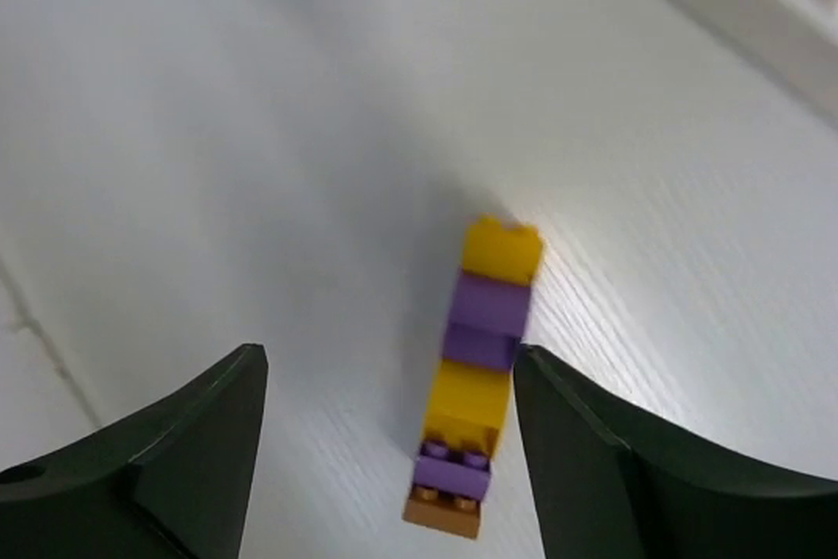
What is the longest dimension of the purple brick at (487, 305)?
Approx. 1.2 inches.
Straight-line distance, the purple lego at (448, 477) to the purple brick at (487, 305)?
Approx. 2.8 inches.
How much jaw opening does the purple brick at (487, 305) require?
Approx. 0.8 inches.
What's the minimum gripper opening that fits around the yellow lego at (504, 253)?
Approx. 1.2 inches.
